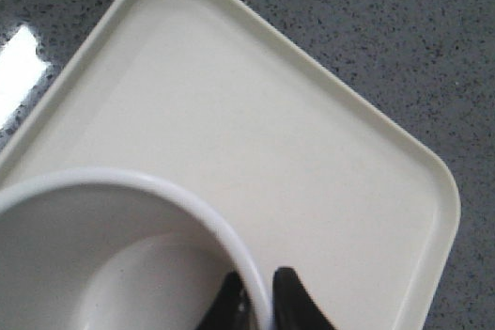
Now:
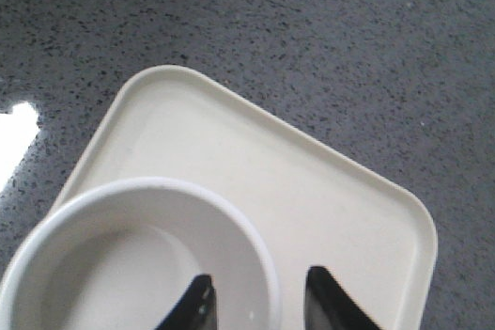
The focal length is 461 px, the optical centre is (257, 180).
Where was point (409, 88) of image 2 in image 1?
[447, 42]
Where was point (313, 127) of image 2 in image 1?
[337, 69]
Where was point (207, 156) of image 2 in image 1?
[213, 83]
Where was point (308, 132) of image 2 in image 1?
[332, 71]
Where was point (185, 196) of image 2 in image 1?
moved
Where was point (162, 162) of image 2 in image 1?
[162, 82]
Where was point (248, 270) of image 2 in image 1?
moved
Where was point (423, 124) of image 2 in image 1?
[457, 84]
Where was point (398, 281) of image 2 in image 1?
[412, 253]
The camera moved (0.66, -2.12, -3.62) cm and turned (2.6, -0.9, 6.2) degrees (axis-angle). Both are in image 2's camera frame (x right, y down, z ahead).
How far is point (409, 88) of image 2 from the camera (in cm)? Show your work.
Match in image 1: (447, 42)
Lens distortion: small
Corrected for the turn = (447, 42) rotated by (-2.6, 0.9, -6.2) degrees = (438, 44)
Shift in y = 44 - 88 = -44 px
Pixels from centre = 44 - 180 = -136 px
Depth = (focal length * move down - pixels from centre * move ahead) / shift = (461 * (-2.12) - (-136) * (-3.62)) / (-44) = (-977.32 - 492.32) / (-44) = -1469.64 / (-44) = 33.4 cm
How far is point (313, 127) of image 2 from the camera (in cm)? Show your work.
Match in image 1: (337, 69)
Lens distortion: small
Corrected for the turn = (337, 69) rotated by (-2.6, 0.9, -6.2) degrees = (332, 82)
Shift in y = 82 - 127 = -45 px
Pixels from centre = 82 - 180 = -98 px
Depth = (focal length * move down - pixels from centre * move ahead) / shift = (461 * (-2.12) - (-98) * (-3.62)) / (-45) = (-977.32 - 354.76) / (-45) = -1332.08 / (-45) = 29.6 cm
